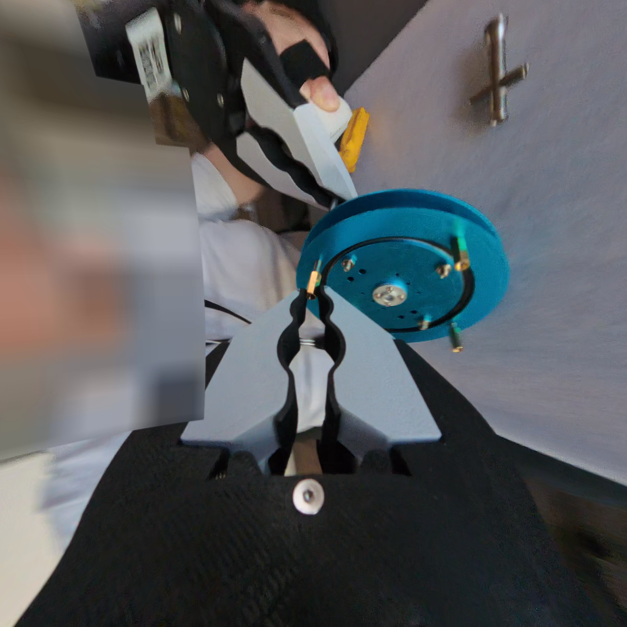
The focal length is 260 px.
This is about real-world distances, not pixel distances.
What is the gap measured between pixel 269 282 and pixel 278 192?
0.946ft

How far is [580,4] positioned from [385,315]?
16.4 centimetres

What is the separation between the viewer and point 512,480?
56mm

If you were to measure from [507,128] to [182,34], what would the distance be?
7.91 inches

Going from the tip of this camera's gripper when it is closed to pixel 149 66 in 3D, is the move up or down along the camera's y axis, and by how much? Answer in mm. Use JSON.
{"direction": "up", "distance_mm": 146}

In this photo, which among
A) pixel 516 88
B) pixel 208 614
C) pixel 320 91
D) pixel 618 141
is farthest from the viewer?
pixel 320 91

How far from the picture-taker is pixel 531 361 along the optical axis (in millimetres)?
154

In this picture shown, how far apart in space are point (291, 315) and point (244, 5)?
0.713 feet

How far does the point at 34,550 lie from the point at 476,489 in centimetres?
119.7

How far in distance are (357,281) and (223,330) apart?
235 millimetres

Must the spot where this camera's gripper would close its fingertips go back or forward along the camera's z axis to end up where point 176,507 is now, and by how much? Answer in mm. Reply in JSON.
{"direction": "back", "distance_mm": 104}

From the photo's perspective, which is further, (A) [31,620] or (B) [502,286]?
(B) [502,286]

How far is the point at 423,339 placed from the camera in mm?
187

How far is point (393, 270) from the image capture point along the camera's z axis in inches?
5.62

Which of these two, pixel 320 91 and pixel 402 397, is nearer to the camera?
pixel 402 397

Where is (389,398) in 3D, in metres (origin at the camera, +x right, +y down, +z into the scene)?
(0.021, 0.024, 0.074)

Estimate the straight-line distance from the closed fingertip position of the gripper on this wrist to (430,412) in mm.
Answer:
98

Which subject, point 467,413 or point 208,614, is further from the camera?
point 467,413

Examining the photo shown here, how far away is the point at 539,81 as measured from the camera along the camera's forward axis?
0.130 m

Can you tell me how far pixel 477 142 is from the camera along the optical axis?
158 millimetres

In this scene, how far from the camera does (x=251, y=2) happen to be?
17.4cm

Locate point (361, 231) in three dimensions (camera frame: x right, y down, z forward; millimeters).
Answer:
(23, -41, 130)

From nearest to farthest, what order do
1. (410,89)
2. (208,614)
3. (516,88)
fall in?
(208,614)
(516,88)
(410,89)

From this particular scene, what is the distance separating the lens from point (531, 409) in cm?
15.8

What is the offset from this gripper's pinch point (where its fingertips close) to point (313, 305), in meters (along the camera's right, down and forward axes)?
(0.001, 0.008, 0.028)

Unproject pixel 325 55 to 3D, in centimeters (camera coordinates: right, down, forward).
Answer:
(0.9, -19.3, 19.7)

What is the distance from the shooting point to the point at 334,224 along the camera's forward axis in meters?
0.131
